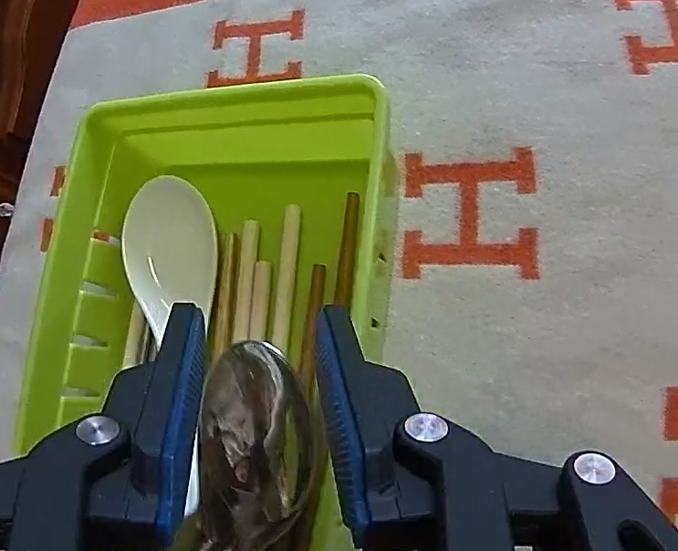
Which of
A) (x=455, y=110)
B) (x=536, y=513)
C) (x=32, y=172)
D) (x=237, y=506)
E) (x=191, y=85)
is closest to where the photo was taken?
(x=536, y=513)

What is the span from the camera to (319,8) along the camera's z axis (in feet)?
0.721

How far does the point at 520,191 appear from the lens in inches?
7.07

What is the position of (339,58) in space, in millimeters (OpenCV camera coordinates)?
(1, -86, 213)

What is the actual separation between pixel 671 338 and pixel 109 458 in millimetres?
159

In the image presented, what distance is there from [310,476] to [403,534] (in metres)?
0.093

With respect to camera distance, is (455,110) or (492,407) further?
(455,110)

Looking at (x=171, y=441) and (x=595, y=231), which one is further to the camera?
(x=595, y=231)

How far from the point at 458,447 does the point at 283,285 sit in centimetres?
12.0

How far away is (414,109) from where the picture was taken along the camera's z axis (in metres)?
0.198

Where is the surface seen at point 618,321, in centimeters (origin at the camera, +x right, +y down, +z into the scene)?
(8.8, 1.7, 16.2)

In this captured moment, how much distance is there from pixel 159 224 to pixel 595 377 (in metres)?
0.165

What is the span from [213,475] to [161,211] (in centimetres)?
10.4

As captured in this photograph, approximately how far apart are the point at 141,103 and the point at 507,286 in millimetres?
140

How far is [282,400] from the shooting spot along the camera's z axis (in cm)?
15.7

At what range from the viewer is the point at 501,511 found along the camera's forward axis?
70mm

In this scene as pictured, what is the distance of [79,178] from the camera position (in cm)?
19.0

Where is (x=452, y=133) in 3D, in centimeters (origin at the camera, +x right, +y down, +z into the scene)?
(4.1, -4.9, 19.1)

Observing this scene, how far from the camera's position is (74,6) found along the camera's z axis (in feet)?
1.306

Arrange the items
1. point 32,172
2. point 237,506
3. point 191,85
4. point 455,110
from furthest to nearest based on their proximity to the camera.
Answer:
point 32,172 → point 191,85 → point 455,110 → point 237,506

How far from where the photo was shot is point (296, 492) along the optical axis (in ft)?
0.529

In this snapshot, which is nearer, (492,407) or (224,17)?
(492,407)

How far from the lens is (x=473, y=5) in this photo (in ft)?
0.644
